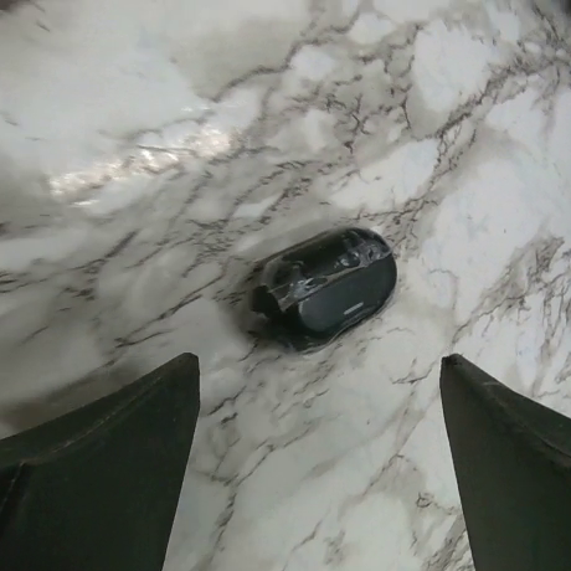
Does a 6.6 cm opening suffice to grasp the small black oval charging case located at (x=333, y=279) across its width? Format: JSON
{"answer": true}
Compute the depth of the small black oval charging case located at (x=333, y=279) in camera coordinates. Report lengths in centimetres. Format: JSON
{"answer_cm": 17.9}
